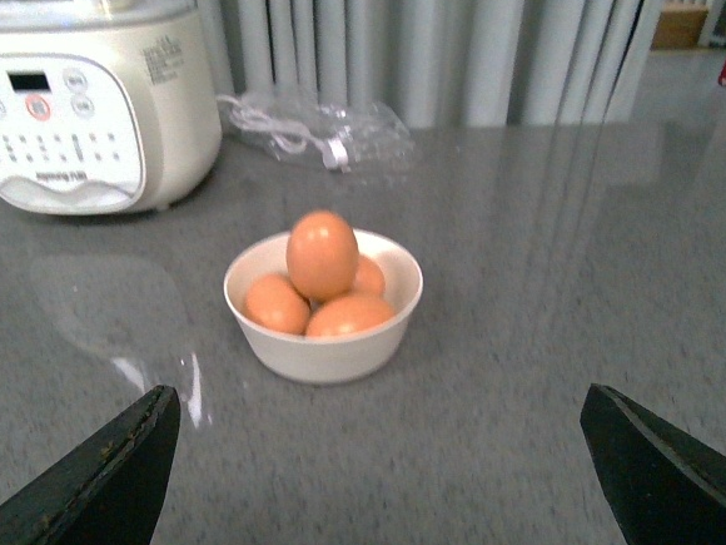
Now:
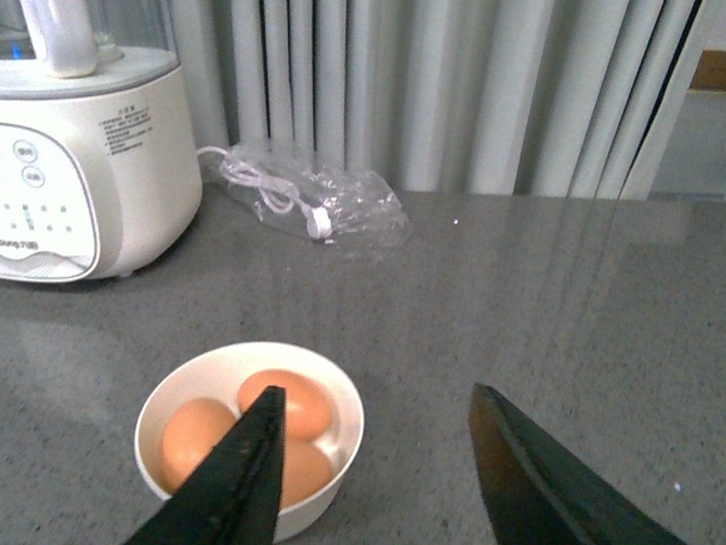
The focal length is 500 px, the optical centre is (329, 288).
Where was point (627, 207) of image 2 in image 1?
[612, 127]
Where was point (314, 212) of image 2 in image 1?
[330, 143]
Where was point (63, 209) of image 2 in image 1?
[111, 137]
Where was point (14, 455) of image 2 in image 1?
[104, 342]
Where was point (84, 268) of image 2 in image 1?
[131, 196]
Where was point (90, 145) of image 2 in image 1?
[134, 73]
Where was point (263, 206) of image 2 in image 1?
[277, 147]
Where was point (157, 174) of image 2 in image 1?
[189, 106]
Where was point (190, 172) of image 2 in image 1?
[213, 112]
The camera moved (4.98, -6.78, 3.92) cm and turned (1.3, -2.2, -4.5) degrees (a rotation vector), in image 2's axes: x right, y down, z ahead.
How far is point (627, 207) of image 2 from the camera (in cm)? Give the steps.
Match in image 1: (612, 127)
Lens distortion: small
With the camera's turn undone = (612, 127) rotated by (-1.3, 2.2, 4.5) degrees = (648, 160)
Shift in y = 160 - 207 = -47 px
Pixels from centre = 160 - 288 = -128 px
Depth = (focal length * move down - pixels from centre * move ahead) / shift = (500 * (-6.78) - (-128) * 3.92) / (-47) = (-3390 - (-501.76)) / (-47) = -2888.24 / (-47) = 61.5 cm
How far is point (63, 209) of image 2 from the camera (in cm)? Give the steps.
Match in image 1: (111, 137)
Lens distortion: small
With the camera's turn undone = (111, 137) rotated by (-1.3, 2.2, 4.5) degrees = (147, 136)
Shift in x = 147 - 63 = 84 px
Pixels from centre = 147 - 329 = -182 px
Depth = (focal length * move right - pixels from centre * move ahead) / shift = (500 * 4.98 - (-182) * 3.92) / 84 = (2490 - (-713.44)) / 84 = 3203.44 / 84 = 38.1 cm
